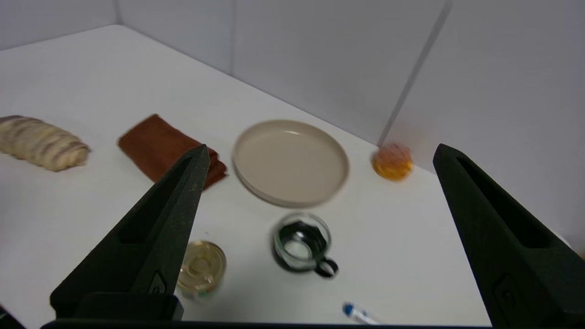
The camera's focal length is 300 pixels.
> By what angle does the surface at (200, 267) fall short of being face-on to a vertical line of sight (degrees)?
1
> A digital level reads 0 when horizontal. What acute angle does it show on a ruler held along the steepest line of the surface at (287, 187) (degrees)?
1
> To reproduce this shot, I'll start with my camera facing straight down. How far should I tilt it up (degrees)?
47
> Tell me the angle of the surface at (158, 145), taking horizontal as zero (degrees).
1
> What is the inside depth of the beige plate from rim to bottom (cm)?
2.2
